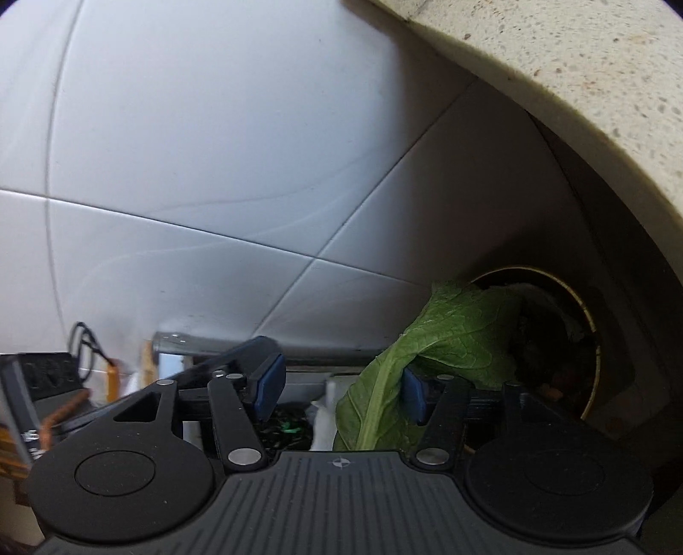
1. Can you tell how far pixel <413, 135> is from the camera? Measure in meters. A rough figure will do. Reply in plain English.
That's 0.23 m.
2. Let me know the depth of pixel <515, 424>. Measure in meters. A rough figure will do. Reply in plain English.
The camera is 0.06 m from pixel <515, 424>.
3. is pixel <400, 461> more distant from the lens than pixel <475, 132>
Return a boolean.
false
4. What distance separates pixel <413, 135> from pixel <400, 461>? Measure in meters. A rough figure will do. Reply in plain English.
It's about 0.23 m.
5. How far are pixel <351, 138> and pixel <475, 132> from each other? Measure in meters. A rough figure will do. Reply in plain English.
Roughly 0.11 m.
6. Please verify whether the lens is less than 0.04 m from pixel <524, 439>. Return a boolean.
false
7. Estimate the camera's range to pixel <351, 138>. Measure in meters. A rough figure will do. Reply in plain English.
Approximately 0.22 m.
